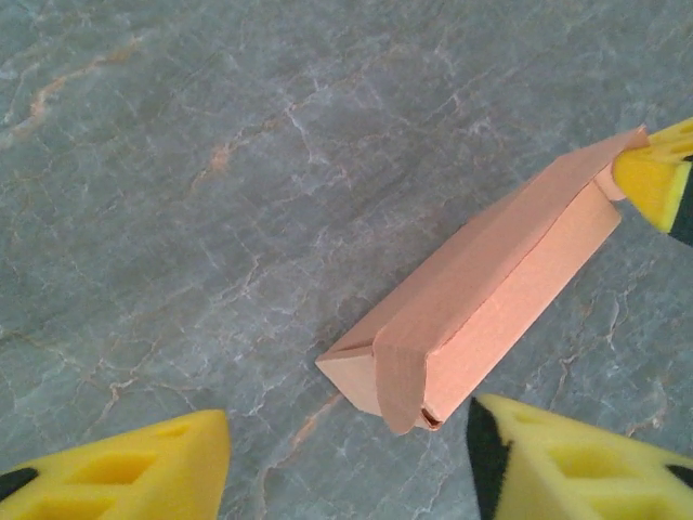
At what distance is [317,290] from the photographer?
10.75 inches

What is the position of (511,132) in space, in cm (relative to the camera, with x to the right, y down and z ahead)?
(14.1, -10.6, 35.0)

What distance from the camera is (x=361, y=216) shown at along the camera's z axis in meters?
0.295

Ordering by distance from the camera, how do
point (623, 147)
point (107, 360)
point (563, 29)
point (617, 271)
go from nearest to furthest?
1. point (623, 147)
2. point (107, 360)
3. point (617, 271)
4. point (563, 29)

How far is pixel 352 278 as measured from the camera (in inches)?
11.06

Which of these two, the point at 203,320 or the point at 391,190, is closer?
the point at 203,320

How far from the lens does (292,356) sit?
10.15 inches

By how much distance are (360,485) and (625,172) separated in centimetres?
21.6

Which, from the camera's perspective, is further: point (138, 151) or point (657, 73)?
point (657, 73)

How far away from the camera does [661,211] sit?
182mm

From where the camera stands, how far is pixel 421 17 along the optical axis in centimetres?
36.2

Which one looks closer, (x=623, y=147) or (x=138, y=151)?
(x=623, y=147)

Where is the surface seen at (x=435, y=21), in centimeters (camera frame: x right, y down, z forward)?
(8.2, -20.7, 36.5)

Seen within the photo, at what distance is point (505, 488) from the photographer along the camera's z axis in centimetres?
7.1

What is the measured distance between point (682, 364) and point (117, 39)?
0.477 metres

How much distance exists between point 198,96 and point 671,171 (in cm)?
27.2

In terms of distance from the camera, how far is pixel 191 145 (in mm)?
280

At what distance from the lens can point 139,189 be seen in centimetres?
26.4

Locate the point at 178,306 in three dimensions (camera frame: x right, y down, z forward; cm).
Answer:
(-9.6, 2.7, 25.0)

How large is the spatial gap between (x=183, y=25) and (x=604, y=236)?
0.305 metres

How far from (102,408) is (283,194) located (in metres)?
0.164

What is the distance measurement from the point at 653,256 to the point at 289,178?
303 millimetres

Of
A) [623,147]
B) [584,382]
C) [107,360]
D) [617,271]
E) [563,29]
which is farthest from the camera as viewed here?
[563,29]
